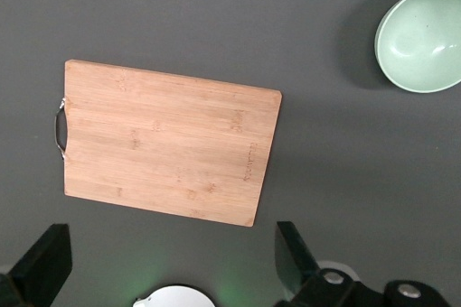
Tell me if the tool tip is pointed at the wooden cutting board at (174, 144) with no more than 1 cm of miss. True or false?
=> False.
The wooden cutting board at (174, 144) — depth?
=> Maybe 56.1 cm.
